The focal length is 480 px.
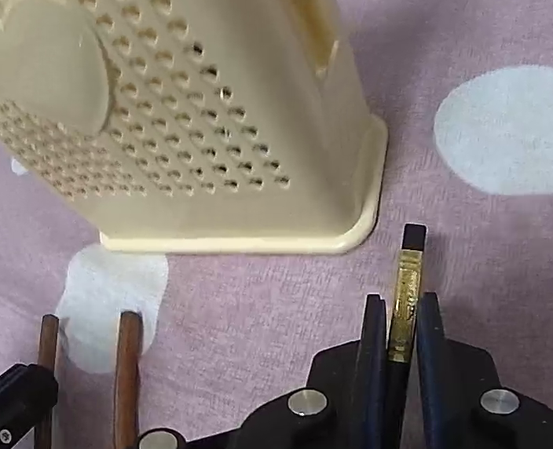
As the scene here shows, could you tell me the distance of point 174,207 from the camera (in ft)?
0.560

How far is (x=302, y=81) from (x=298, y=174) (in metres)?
0.029

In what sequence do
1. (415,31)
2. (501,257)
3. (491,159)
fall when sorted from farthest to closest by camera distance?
(415,31) > (491,159) > (501,257)

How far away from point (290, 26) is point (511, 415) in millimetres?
96

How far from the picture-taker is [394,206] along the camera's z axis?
0.543 feet

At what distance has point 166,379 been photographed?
0.167 metres

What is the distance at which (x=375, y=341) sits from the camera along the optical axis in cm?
10.1

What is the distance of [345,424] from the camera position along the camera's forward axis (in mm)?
78

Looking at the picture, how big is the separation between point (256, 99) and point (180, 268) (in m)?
0.098

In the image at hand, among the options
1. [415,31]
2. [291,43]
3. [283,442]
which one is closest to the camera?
[283,442]

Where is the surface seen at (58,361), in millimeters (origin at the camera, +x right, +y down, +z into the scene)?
(-100, 61, 196)

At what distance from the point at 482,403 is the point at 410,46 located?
0.181m

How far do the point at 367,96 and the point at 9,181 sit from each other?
264 mm

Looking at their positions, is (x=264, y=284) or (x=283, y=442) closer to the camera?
(x=283, y=442)

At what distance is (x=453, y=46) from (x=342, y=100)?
0.290 ft

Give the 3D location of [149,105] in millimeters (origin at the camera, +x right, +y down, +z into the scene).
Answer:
(-36, -31, 127)

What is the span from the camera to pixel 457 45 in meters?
0.198

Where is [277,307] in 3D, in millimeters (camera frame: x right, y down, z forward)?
(0, 28, 164)

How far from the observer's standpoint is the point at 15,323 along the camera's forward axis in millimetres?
225

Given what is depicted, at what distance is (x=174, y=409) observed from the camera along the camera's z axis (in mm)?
159

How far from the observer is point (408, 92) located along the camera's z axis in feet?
0.635

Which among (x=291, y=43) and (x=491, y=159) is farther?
(x=491, y=159)
